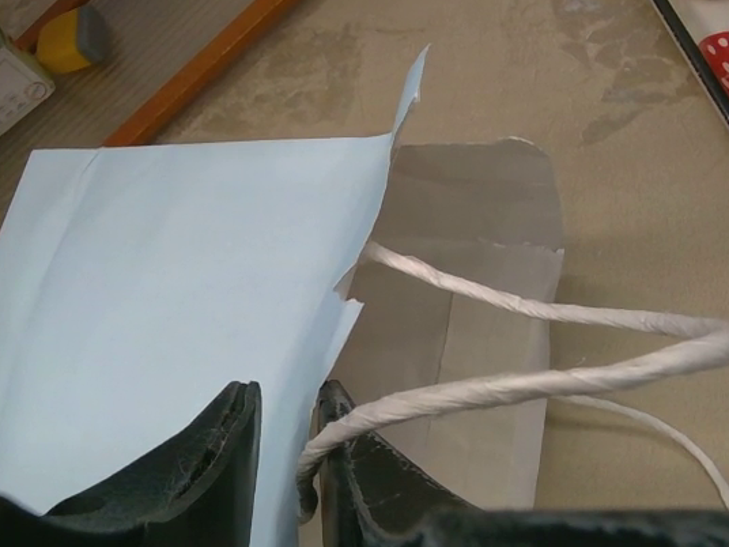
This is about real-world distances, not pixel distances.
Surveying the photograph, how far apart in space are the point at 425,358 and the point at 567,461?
3.39 inches

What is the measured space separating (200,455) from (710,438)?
269 millimetres

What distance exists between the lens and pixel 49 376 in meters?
0.256

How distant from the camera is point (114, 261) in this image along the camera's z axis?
0.874 feet

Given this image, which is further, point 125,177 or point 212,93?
point 212,93

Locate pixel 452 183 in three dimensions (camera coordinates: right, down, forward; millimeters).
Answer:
(40, -41, 276)

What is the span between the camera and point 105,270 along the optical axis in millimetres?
267

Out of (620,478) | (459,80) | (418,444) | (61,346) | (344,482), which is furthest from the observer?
(459,80)

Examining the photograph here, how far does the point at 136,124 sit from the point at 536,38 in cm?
27.6

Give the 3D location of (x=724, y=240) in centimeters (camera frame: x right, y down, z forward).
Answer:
(17.9, -1.6, 30.8)

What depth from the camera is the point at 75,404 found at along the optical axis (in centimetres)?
24.8

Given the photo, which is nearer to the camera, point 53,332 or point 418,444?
point 53,332

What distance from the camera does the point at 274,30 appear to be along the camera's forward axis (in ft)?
1.436

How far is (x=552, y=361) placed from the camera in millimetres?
308

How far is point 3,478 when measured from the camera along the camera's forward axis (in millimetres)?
246

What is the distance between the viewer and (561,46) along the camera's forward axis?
1.213 feet

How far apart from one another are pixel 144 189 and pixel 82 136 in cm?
21.4

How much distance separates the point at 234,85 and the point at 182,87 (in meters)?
0.039

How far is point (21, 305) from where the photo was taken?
27.6 cm

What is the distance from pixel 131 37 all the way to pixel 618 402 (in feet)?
1.445

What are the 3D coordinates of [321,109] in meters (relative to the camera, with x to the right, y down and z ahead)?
(-0.030, -0.111, 0.402)

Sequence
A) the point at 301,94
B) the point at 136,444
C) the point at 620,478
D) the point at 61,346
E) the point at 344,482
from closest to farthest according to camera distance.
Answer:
the point at 344,482, the point at 136,444, the point at 61,346, the point at 620,478, the point at 301,94

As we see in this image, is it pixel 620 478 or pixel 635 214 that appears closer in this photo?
pixel 620 478
